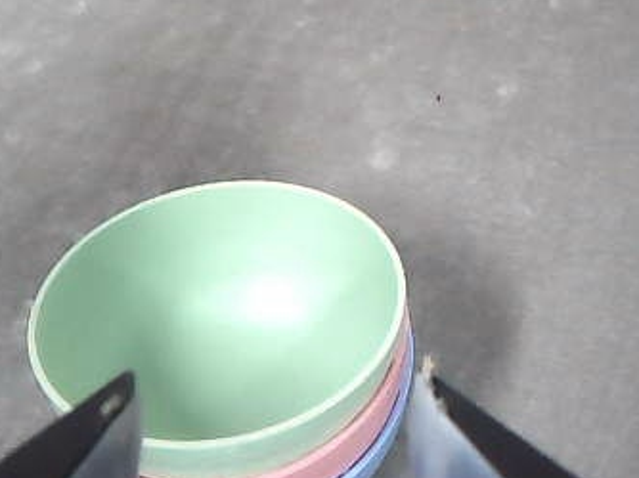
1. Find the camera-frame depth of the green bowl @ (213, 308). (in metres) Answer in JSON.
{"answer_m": 0.422}
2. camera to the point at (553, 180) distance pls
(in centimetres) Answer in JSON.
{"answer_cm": 48.0}
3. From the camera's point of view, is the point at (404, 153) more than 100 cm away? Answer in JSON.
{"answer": false}
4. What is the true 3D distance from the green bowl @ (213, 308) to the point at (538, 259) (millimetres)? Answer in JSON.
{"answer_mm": 170}
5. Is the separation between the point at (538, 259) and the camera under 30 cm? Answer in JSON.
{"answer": false}
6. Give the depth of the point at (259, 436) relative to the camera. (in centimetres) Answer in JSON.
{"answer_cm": 29.3}
